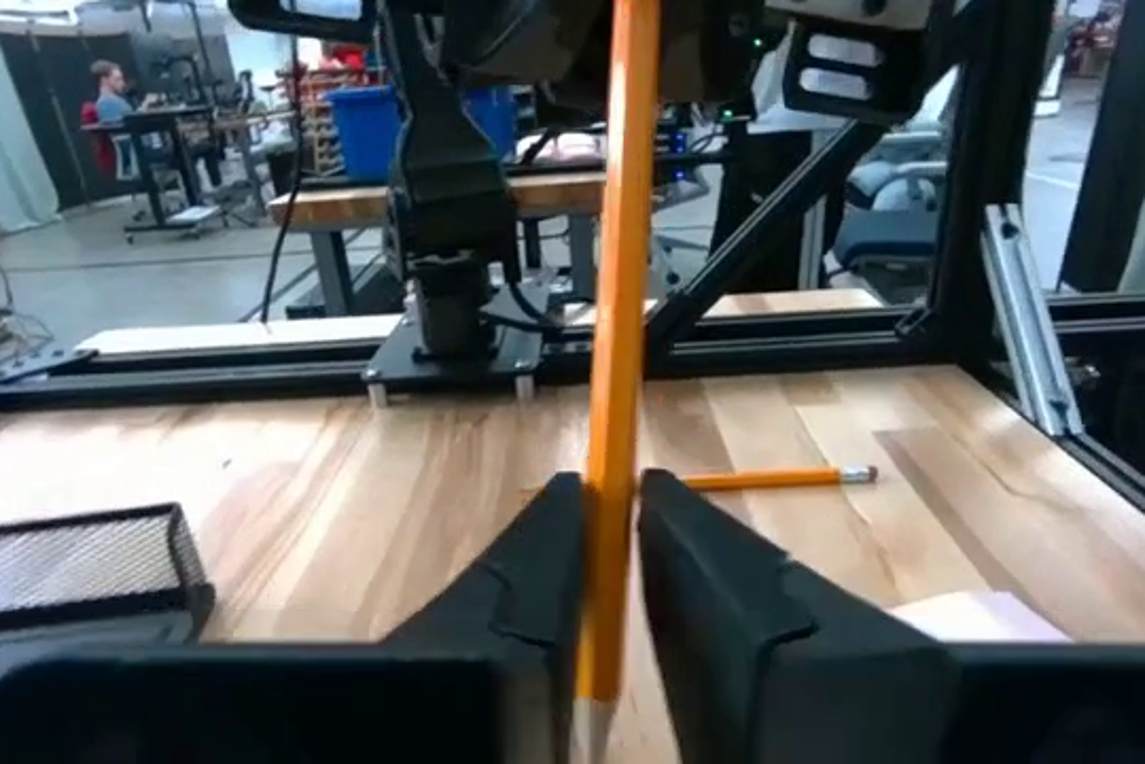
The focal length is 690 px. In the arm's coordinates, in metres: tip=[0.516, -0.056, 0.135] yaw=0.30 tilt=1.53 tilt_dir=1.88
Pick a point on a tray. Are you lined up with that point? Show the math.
Tray: at (15, 593)
Going straight down, the gripper lands at: (623, 507)
Gap right in the image ≈ -0.258 m
Gap up in the image ≈ 0.146 m (measured parallel to the ground, though from here the point appears below the landing spot)
Image right, in the arm's axes = (cos(yaw), sin(yaw)) = (cos(0.30), sin(0.30)) = (0.955, 0.296)
Image up, in the arm's axes = (-sin(yaw), cos(yaw)) = (-0.296, 0.955)
Move = gap right · image right + gap up · image up = -0.258 · (0.955, 0.296) + 0.146 · (-0.296, 0.955) = (-0.290, 0.063) m
New position = tip + move = (0.516, -0.056) + (-0.290, 0.063) = (0.226, 0.007) m
Length of the move = √((-0.290)² + 0.063²) = 0.297 m
Lined up (within 0.02 m)? 0.297 ≥ 0.02, so no
